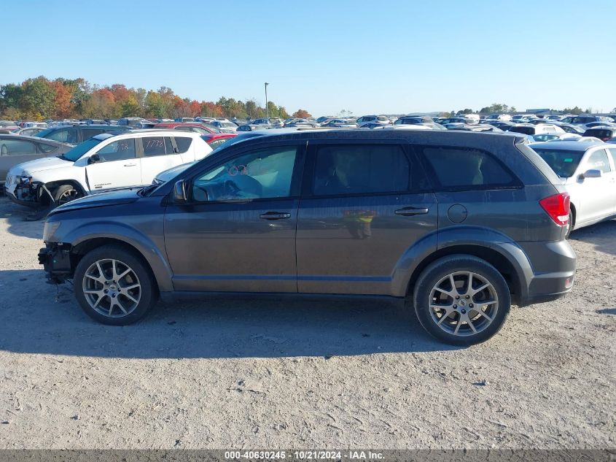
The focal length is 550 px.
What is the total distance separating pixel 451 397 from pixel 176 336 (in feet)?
8.17

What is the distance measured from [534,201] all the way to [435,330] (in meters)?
1.38

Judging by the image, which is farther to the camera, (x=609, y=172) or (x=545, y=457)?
(x=609, y=172)

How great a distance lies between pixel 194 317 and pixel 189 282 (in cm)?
52

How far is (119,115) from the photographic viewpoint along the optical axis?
242 feet

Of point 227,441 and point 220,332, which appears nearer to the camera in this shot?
point 227,441

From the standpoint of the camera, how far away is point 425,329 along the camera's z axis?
15.8 ft

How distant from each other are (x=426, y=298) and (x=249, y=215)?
1.71m

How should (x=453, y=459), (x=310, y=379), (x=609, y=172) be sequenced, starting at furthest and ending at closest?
1. (x=609, y=172)
2. (x=310, y=379)
3. (x=453, y=459)

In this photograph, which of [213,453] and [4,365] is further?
[4,365]

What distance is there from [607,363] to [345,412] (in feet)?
7.49

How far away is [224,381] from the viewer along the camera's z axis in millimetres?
4148

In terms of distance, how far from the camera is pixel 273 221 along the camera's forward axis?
485 centimetres

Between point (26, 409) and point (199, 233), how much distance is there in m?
1.95

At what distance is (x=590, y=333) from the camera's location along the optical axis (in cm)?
503

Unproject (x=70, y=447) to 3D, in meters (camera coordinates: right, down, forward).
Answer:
(-1.46, 1.33, 3.35)

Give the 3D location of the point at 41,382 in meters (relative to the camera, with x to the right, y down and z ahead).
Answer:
(-2.04, 1.15, 4.17)

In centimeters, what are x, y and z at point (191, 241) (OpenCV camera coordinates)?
(-107, 9, 500)

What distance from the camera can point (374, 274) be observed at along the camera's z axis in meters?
4.80

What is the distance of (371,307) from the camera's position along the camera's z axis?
5676mm

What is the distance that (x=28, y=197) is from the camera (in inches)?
413

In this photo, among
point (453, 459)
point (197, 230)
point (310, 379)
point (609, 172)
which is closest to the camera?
point (453, 459)

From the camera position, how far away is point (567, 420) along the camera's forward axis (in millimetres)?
3598
